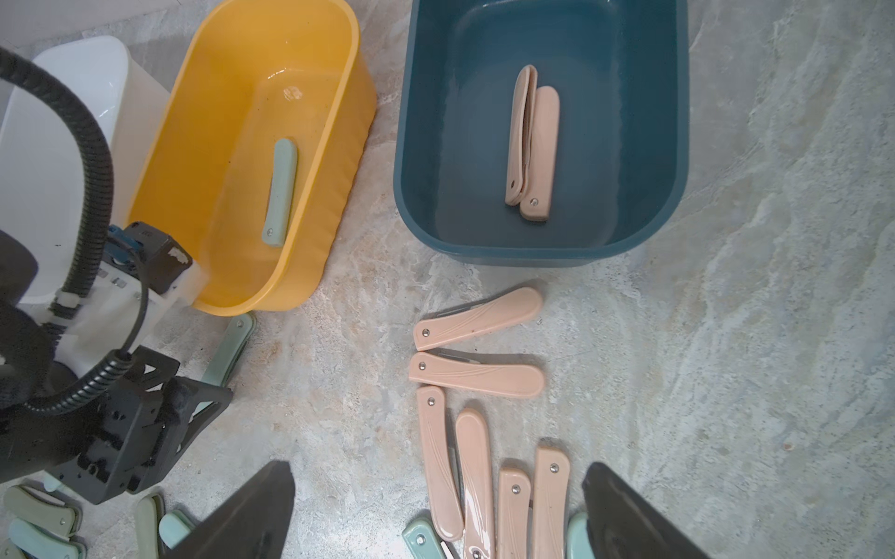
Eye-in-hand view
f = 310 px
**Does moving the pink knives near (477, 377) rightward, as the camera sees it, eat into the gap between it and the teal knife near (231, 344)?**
no

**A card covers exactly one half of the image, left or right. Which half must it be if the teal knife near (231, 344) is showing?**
right

